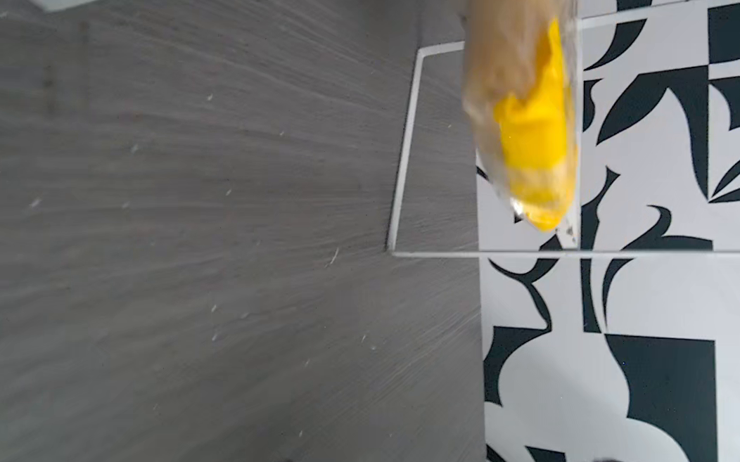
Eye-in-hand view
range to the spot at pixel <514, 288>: 67.4 centimetres
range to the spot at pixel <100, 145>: 21.5 centimetres
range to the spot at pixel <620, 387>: 60.4 centimetres
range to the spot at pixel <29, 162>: 19.4 centimetres
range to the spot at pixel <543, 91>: 10.0 centimetres
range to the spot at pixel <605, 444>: 61.8 centimetres
